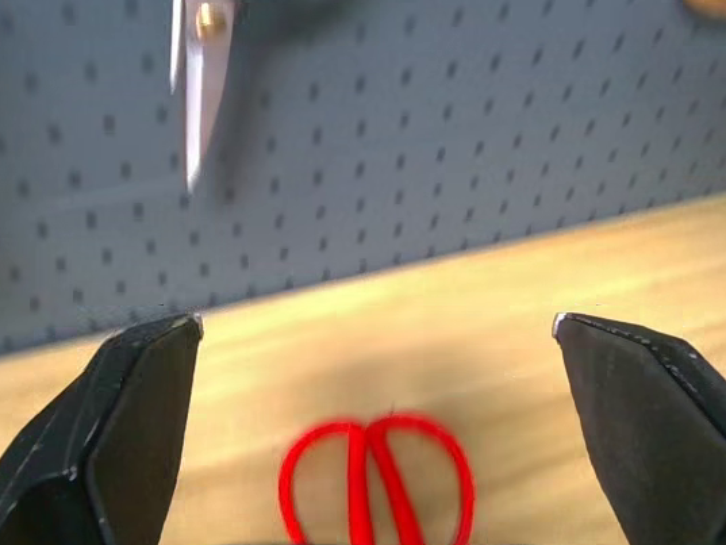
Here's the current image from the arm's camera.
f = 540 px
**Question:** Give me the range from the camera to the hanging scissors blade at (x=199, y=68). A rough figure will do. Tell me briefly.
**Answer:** 202 mm from the camera.

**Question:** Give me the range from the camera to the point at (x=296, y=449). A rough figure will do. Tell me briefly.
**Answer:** 258 mm from the camera.

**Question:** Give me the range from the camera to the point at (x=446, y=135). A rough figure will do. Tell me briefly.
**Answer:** 301 mm from the camera.

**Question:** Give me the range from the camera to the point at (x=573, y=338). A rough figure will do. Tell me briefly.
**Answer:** 105 mm from the camera.

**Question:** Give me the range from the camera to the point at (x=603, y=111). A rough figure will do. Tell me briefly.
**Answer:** 323 mm from the camera.

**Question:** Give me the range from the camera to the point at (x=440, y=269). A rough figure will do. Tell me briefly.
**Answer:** 355 mm from the camera.

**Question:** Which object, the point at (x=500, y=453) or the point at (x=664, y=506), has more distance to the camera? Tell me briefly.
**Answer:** That's the point at (x=500, y=453).

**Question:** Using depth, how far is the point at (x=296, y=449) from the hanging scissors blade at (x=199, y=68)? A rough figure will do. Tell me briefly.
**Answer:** Around 177 mm.

